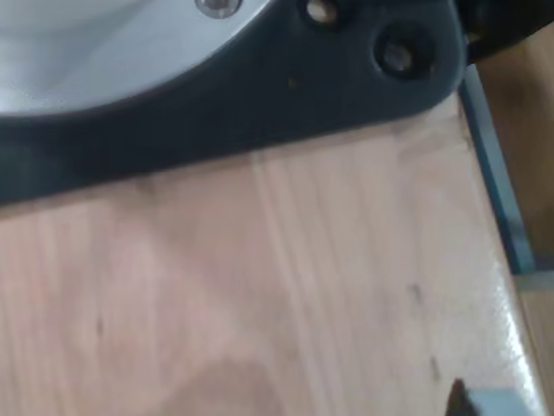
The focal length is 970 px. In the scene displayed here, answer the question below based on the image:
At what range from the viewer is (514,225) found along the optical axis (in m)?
0.82

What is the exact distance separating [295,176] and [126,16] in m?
0.06

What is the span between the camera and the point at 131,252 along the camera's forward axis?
18.4cm

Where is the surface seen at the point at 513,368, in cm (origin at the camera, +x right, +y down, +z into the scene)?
(4.5, 3.0, 19.3)

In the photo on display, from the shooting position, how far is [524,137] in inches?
36.61

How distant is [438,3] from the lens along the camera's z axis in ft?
0.63

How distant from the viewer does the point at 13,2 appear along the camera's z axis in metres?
0.12

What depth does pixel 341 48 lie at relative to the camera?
189 millimetres

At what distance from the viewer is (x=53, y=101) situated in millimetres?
160

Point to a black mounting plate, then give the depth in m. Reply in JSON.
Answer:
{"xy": [156, 131], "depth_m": 0.166}

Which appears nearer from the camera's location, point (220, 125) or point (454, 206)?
point (220, 125)

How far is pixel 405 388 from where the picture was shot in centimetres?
19.0

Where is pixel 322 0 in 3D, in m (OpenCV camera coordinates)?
(0.008, -0.036, 0.171)

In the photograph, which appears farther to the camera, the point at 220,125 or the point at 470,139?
the point at 470,139

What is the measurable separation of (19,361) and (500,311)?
0.09 metres

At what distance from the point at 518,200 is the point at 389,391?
0.76 metres

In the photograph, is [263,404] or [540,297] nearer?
[263,404]
